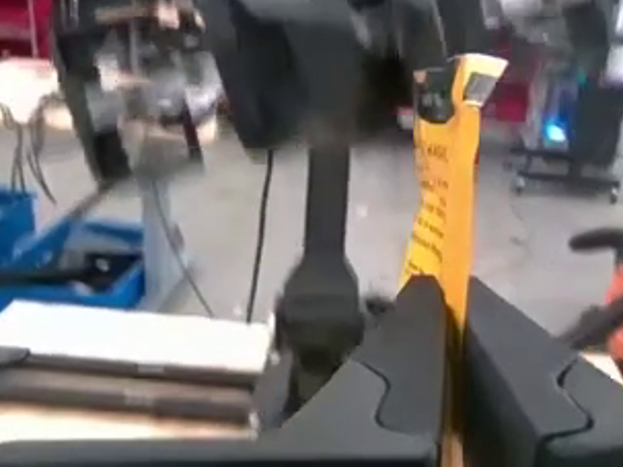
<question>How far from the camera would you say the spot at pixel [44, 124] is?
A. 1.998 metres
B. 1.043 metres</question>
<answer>A</answer>
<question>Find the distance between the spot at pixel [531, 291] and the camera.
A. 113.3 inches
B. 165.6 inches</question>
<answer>A</answer>
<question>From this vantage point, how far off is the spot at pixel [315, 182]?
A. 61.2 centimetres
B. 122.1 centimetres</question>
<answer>A</answer>
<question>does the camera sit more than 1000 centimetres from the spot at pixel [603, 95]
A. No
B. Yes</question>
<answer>A</answer>
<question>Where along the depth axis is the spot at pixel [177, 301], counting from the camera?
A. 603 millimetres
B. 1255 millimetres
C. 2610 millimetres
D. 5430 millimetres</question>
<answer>C</answer>
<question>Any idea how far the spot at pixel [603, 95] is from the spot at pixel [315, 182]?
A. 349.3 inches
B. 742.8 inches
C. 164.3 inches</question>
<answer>C</answer>
